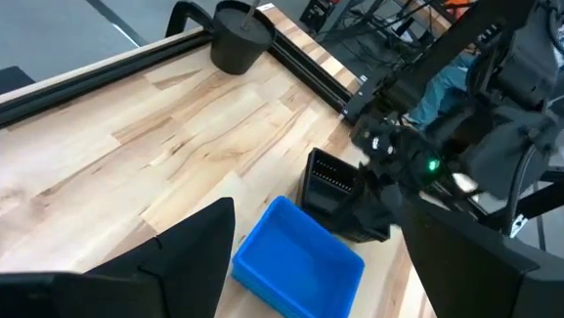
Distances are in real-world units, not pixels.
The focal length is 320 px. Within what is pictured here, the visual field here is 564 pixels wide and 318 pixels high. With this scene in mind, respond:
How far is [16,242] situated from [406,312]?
20.88 inches

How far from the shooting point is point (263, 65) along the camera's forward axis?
69.0cm

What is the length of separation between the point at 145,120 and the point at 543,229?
3271mm

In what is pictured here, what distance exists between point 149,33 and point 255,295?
177.4 cm

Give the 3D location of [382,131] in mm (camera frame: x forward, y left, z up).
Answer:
(350, -112, 31)

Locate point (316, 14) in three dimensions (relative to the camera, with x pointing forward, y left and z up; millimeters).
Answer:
(2576, -282, 1190)

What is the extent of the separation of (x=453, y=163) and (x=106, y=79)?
0.48 meters

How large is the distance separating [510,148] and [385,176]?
0.413ft

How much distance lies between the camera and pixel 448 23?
1678 mm

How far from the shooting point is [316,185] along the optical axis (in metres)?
0.55

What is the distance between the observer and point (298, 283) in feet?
1.44

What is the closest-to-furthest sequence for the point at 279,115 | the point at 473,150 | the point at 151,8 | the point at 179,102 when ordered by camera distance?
the point at 473,150 → the point at 179,102 → the point at 279,115 → the point at 151,8

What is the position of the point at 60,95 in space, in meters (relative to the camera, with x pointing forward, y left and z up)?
(0.422, 0.295, 0.085)

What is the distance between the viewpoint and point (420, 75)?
0.60 meters

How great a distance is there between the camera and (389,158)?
356 millimetres

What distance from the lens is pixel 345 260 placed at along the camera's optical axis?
432mm

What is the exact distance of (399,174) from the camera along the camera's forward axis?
1.134ft

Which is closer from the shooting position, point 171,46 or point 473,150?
point 473,150

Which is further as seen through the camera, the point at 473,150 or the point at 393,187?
the point at 393,187

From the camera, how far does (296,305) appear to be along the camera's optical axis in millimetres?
362

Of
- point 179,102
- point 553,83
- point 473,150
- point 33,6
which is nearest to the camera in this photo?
point 473,150

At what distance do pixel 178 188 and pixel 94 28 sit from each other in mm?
1590

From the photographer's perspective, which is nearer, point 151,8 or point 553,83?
point 553,83
